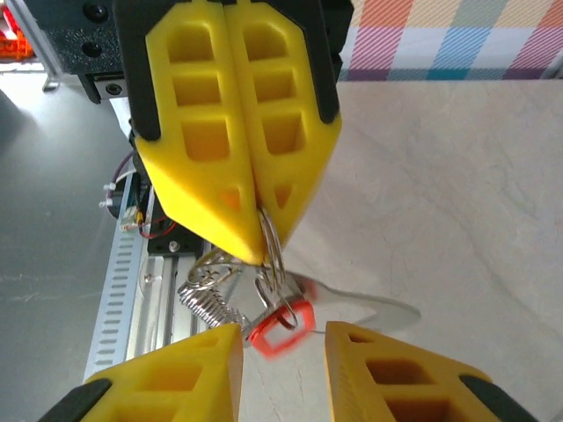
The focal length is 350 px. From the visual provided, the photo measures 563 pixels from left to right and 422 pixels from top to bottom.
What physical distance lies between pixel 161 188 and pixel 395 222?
450 millimetres

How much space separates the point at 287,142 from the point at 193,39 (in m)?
0.034

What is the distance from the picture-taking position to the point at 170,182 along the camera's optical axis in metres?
0.078

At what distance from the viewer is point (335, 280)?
1.441ft

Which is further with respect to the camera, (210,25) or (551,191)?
(551,191)

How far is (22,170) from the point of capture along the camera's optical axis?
1.681ft

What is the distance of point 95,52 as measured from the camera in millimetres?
113

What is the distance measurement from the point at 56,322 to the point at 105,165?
23.7 cm

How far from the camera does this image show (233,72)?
0.083m

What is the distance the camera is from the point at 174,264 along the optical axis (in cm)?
44.1

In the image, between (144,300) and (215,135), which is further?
(144,300)

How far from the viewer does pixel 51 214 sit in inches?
18.64

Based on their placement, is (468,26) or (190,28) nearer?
(190,28)

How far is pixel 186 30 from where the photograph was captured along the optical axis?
82 mm

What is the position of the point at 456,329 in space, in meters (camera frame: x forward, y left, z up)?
(0.411, -0.214, -0.140)

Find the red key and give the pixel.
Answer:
(281,317)

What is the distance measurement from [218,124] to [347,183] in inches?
18.23

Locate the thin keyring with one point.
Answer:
(274, 255)

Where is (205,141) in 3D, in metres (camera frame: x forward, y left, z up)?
(0.082, 0.017, 0.017)
